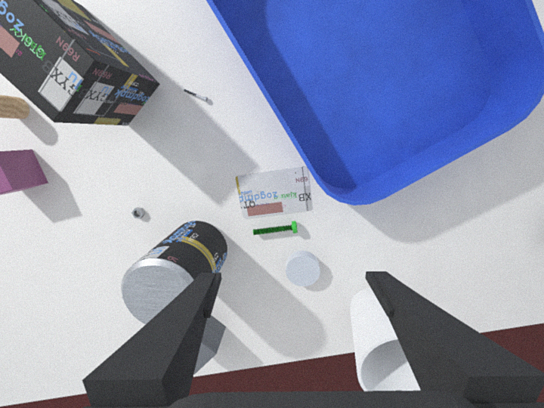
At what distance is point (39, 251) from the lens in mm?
358

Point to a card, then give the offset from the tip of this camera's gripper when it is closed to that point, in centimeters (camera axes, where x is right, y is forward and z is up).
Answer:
[274,192], offset (-0.7, 18.7, 4.7)

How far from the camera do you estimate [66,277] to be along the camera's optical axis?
366mm

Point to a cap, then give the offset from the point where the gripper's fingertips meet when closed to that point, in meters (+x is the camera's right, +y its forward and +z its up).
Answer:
(302, 268), offset (0.028, 0.195, -0.046)

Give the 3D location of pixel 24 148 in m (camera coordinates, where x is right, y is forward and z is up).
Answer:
(-0.308, 0.320, 0.069)

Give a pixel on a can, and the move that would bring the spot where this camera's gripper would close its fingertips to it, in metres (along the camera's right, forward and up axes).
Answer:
[172,267], offset (-0.096, 0.101, -0.022)

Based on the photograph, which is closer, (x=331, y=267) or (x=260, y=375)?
(x=331, y=267)

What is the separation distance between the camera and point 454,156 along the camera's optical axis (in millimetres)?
225

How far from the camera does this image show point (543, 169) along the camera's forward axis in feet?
0.911

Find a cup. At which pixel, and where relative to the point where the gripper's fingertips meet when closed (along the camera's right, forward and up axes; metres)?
[384, 357], offset (0.122, 0.181, -0.147)

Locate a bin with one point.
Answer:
[388,81]

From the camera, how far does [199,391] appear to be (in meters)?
1.332

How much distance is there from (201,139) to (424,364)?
284mm

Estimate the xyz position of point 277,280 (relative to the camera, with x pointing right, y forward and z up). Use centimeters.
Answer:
(0.7, 34.0, -10.1)

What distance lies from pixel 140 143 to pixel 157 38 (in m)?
0.114

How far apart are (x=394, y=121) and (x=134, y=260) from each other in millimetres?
366

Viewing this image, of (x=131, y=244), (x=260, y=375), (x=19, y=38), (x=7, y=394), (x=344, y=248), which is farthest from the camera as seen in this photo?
(x=260, y=375)

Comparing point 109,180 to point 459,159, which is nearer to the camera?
point 459,159

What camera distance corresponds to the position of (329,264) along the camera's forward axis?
0.328 metres

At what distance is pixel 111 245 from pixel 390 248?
0.363 m

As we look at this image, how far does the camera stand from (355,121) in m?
0.277

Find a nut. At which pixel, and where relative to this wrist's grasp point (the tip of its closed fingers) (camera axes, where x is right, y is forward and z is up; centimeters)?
(136, 214), offset (-18.3, 20.7, 1.9)

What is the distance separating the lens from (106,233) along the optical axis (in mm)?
342
